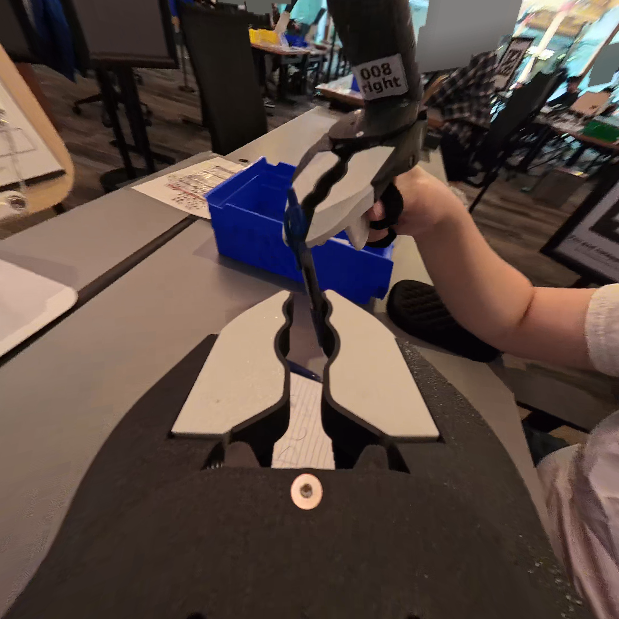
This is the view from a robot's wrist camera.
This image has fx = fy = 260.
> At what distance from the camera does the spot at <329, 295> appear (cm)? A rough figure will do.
12
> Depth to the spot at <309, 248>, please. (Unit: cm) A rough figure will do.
18
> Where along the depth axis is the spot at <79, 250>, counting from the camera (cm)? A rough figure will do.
39
